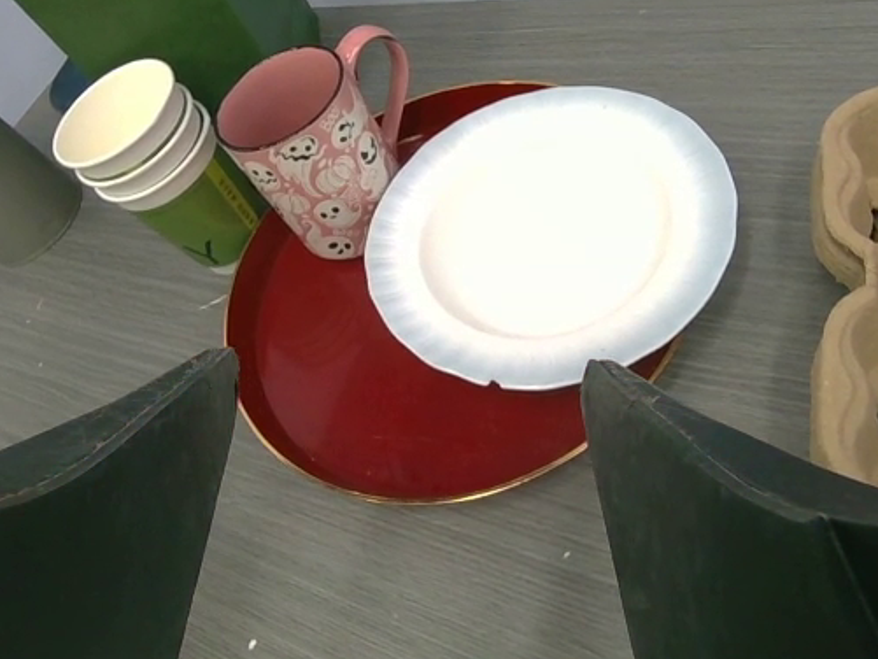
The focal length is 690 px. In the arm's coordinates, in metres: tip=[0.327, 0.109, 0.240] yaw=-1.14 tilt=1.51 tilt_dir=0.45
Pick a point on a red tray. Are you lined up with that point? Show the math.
Red tray: at (340, 402)
Going straight down, the gripper lands at: (577, 598)
Error right in the picture ≈ -0.126 m
Error up in the picture ≈ 0.118 m
Picture right, in the arm's axes = (cos(yaw), sin(yaw)) = (cos(-1.14), sin(-1.14)) = (0.418, -0.909)
Picture up, in the arm's axes = (-sin(yaw), cos(yaw)) = (0.909, 0.418)
Move = error right × picture right + error up × picture up = -0.126 × (0.418, -0.909) + 0.118 × (0.909, 0.418) = (0.055, 0.164) m
New position = tip + move = (0.327, 0.109) + (0.055, 0.164) = (0.382, 0.273) m
Distance to move = √(0.055² + 0.164²) = 0.173 m
Lined up (within 0.02 m)? 0.173 ≥ 0.02, so no
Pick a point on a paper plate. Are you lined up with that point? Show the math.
Paper plate: at (554, 235)
Going straight down, the gripper lands at: (577, 598)
Error right in the picture ≈ 0.017 m (measured in the arm's xy plane; from this camera angle, the point appears left of the landing spot)
Error up in the picture ≈ 0.195 m
Picture right, in the arm's axes = (cos(yaw), sin(yaw)) = (cos(-1.14), sin(-1.14)) = (0.418, -0.909)
Picture up, in the arm's axes = (-sin(yaw), cos(yaw)) = (0.909, 0.418)
Move = error right × picture right + error up × picture up = 0.017 × (0.418, -0.909) + 0.195 × (0.909, 0.418) = (0.184, 0.066) m
New position = tip + move = (0.327, 0.109) + (0.184, 0.066) = (0.511, 0.175) m
Distance to move = √(0.184² + 0.066²) = 0.195 m
Lined up (within 0.02 m)? 0.195 ≥ 0.02, so no
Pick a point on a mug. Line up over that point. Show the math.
Mug: at (298, 127)
Going straight down, the gripper lands at: (577, 598)
Error right in the picture ≈ -0.112 m
Error up in the picture ≈ 0.244 m
Picture right, in the arm's axes = (cos(yaw), sin(yaw)) = (cos(-1.14), sin(-1.14)) = (0.418, -0.909)
Picture up, in the arm's axes = (-sin(yaw), cos(yaw)) = (0.909, 0.418)
Move = error right × picture right + error up × picture up = -0.112 × (0.418, -0.909) + 0.244 × (0.909, 0.418) = (0.175, 0.204) m
New position = tip + move = (0.327, 0.109) + (0.175, 0.204) = (0.502, 0.313) m
Distance to move = √(0.175² + 0.204²) = 0.269 m
Lined up before the move (within 0.02 m)? 0.269 ≥ 0.02, so no
